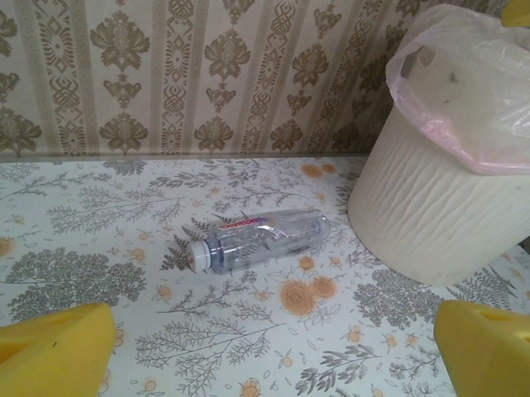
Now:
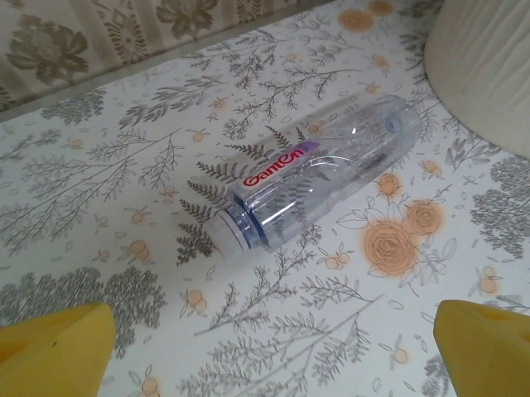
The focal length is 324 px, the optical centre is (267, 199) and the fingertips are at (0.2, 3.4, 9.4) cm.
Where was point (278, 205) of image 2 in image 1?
[237, 245]
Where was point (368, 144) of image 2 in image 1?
[299, 232]
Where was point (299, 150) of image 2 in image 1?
[256, 219]
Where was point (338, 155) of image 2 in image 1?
[279, 229]
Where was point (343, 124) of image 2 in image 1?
[285, 215]
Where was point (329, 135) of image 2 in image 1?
[276, 217]
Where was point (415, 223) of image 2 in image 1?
[317, 289]
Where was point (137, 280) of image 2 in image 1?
[131, 271]
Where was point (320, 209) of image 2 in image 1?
[260, 263]
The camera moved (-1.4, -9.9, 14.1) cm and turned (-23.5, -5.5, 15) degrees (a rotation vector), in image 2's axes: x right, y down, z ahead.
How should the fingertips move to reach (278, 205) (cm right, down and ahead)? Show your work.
Same point in image 1: (237, 245)
Lens distortion: small
Without the rotation = (237, 245) rotated by (23.5, 5.5, -15) degrees = (263, 113)
Disparity in y = 113 - 205 = -92 px
Pixels from centre = 113 - 199 = -86 px
Depth = (focal length * move down - pixels from centre * move ahead) / disparity = (324 * (-9.9) - (-86) * 14.1) / (-92) = (-3207.6 - (-1212.6)) / (-92) = -1995 / (-92) = 21.7 cm
Right of the camera = (x - centre x) * depth / focal length = (278 - 267) * 21.7 / 324 = 0.7 cm
Down from the camera = (y - centre y) * depth / focal length = (205 - 199) * 21.7 / 324 = 0.4 cm
From the fingertips = (right, down, depth) - fingertips = (0.7, 0.4, 21.7) - (0.2, 3.4, 9.4) = (0.5, -3.0, 12.3) cm
Would the fingertips close on that exact spot? no
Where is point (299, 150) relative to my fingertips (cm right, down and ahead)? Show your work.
Same point in image 1: (256, 219)
Lens distortion: small
Without the rotation = (256, 219) rotated by (23.5, 5.5, -15) degrees = (275, 81)
Disparity in y = 81 - 150 = -69 px
Pixels from centre = 81 - 199 = -118 px
Depth = (focal length * move down - pixels from centre * move ahead) / disparity = (324 * (-9.9) - (-118) * 14.1) / (-69) = (-3207.6 - (-1663.8)) / (-69) = -1543.8 / (-69) = 22.4 cm
Right of the camera = (x - centre x) * depth / focal length = (299 - 267) * 22.4 / 324 = 2.2 cm
Down from the camera = (y - centre y) * depth / focal length = (150 - 199) * 22.4 / 324 = -3.4 cm
From the fingertips = (right, down, depth) - fingertips = (2.2, -3.4, 22.4) - (0.2, 3.4, 9.4) = (2.0, -6.8, 13.0) cm
Would the fingertips close on that exact spot? no
